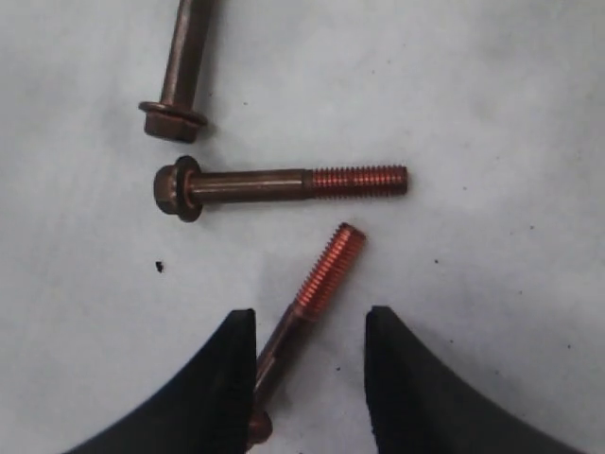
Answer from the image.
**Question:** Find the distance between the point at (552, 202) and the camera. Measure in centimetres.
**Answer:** 12.7 cm.

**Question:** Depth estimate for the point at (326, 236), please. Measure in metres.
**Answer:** 0.142 m.

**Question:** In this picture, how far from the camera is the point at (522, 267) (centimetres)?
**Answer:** 13.0 cm.

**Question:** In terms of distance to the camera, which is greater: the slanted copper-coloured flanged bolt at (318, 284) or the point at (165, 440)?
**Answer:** The slanted copper-coloured flanged bolt at (318, 284).

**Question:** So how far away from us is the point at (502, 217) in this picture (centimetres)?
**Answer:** 13.0 cm.

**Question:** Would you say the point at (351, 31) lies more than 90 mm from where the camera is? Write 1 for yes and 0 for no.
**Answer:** 1

